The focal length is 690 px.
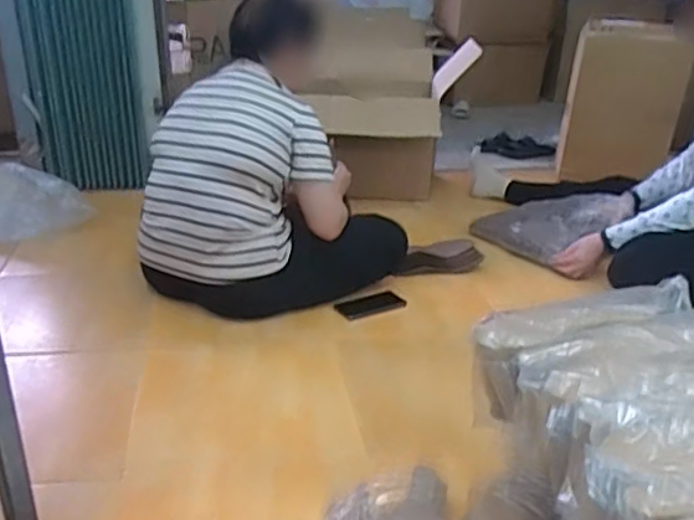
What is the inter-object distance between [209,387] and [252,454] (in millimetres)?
235

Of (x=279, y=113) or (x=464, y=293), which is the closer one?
(x=279, y=113)

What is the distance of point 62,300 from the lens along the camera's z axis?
1.639 meters

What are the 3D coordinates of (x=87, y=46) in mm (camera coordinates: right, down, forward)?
(-834, -678, 2199)

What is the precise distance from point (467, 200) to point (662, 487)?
182.8cm

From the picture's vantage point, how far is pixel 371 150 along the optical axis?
2.208 metres

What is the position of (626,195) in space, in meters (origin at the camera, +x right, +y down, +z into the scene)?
(0.761, -0.172, 1.972)

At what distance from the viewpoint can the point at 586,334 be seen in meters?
0.794

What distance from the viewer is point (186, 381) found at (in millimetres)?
1313

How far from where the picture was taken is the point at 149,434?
1142 mm

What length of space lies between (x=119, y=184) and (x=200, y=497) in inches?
64.44

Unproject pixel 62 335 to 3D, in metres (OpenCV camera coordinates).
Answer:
(-0.631, 0.169, 1.479)

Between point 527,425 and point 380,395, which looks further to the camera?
point 380,395

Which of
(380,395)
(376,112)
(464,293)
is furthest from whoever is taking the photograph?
(376,112)

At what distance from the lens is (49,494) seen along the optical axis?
97.9 cm

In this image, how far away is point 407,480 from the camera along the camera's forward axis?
39.14 inches

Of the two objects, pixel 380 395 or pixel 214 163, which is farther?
pixel 214 163

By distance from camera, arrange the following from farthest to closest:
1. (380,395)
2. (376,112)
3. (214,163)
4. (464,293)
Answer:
1. (376,112)
2. (464,293)
3. (214,163)
4. (380,395)

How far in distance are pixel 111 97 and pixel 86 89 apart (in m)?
0.080

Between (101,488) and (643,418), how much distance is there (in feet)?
2.560

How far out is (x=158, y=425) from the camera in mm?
1172

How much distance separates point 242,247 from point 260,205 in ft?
0.320

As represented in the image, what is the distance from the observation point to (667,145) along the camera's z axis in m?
2.484
